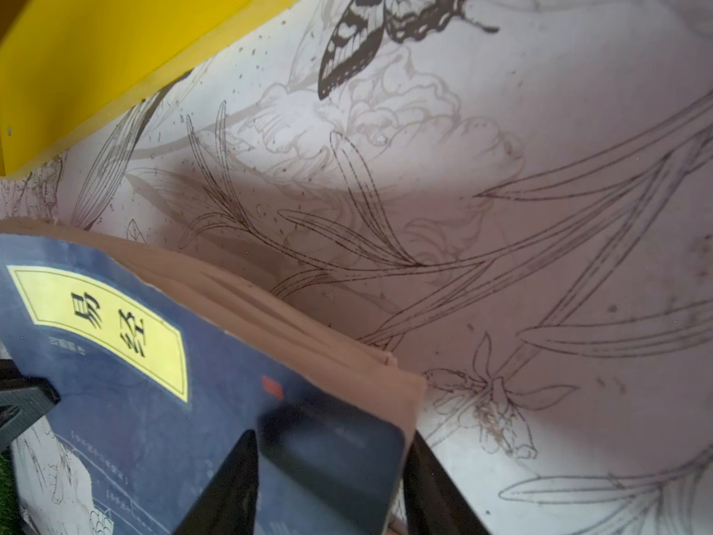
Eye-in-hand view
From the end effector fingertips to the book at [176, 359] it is 6 cm.
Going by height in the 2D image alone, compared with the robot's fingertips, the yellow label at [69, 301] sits higher.
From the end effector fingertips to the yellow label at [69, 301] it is 12 cm.
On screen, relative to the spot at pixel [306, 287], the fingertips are lower.
